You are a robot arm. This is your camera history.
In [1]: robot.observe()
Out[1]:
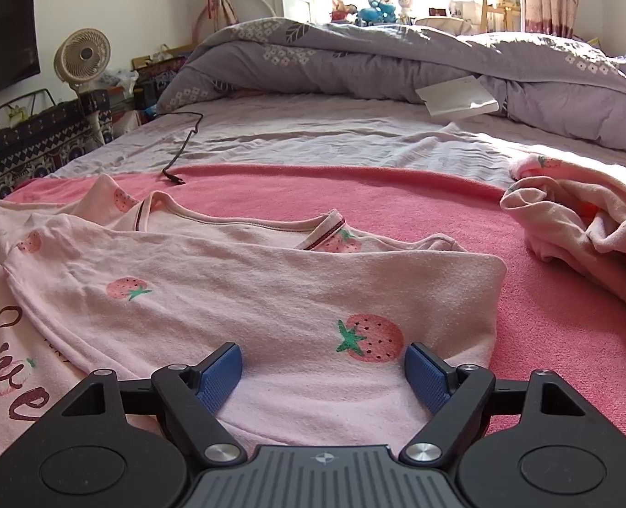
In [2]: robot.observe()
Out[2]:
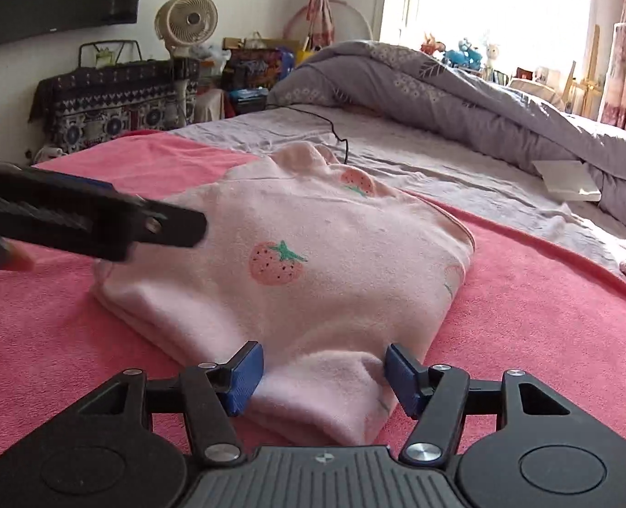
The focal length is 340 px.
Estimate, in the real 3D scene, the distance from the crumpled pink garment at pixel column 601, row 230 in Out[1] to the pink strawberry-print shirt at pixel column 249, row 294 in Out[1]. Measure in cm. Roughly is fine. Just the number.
24
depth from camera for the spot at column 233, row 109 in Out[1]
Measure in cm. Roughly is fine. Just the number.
75
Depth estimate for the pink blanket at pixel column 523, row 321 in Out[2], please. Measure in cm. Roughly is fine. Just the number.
22
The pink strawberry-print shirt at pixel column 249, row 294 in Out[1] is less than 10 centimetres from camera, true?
No.
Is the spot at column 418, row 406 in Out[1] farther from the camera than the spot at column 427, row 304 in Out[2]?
No.
